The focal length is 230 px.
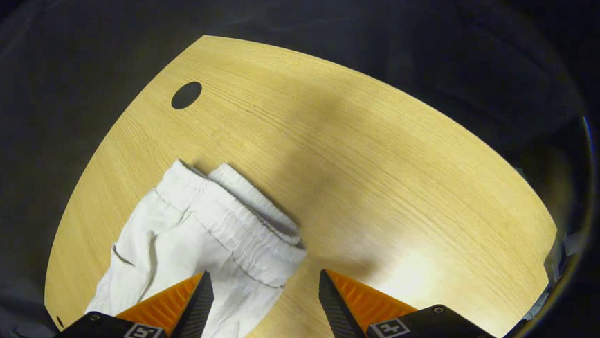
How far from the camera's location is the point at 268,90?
0.878ft

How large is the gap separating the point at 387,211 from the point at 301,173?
9.0 centimetres

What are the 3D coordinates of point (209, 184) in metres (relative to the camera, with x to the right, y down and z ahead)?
(-0.086, 0.016, 0.198)

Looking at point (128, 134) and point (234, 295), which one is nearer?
point (234, 295)

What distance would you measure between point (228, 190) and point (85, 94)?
34.4cm

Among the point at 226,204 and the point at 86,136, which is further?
the point at 86,136

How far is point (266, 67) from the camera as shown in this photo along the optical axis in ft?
0.95

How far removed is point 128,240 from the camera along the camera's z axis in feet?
0.62

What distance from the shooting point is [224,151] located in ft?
0.78

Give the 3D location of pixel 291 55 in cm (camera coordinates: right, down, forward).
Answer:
(-0.4, -19.4, 29.6)

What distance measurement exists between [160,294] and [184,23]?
51.2 centimetres

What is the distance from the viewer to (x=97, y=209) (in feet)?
0.78

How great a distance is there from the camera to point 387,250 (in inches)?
6.72

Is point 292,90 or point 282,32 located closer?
point 292,90

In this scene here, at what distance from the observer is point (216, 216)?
0.19 meters

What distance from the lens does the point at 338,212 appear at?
0.627ft

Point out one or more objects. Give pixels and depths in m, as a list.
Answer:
- elastic waistband (236,219): 0.183 m
- white trousers (201,239): 0.183 m
- wooden bench (369,156): 0.209 m

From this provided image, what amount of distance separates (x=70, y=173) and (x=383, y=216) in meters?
0.52
